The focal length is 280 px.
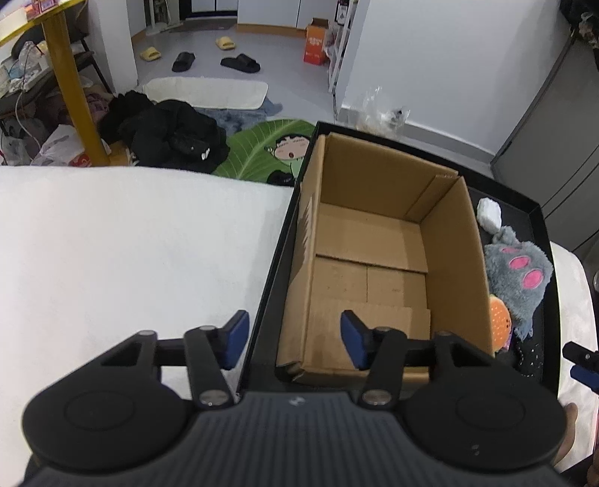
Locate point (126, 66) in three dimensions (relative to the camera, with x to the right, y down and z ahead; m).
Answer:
(-0.834, -0.904, 0.956)

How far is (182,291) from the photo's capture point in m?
0.241

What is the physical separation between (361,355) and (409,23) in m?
1.096

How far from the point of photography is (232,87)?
1138 mm

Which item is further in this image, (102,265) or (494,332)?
(102,265)

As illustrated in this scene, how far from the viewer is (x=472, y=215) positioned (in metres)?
0.209

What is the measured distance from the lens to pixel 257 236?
27.9 cm

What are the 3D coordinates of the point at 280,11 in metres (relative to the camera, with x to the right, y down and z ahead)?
(-0.110, -1.716, 1.448)

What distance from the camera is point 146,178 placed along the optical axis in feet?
0.967

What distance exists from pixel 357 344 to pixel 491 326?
13.3 cm

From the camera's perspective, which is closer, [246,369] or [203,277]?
[246,369]

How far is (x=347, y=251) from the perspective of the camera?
0.267 m

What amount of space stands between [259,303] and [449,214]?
0.200 meters

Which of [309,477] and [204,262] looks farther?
[204,262]

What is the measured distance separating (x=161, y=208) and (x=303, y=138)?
2.777ft

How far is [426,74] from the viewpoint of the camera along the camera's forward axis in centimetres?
85.3

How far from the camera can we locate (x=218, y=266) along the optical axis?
258mm

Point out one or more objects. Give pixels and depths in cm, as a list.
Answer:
- tray (533, 209): 33.4 cm
- box (374, 232): 28.2 cm
- white blanket (131, 244): 25.5 cm
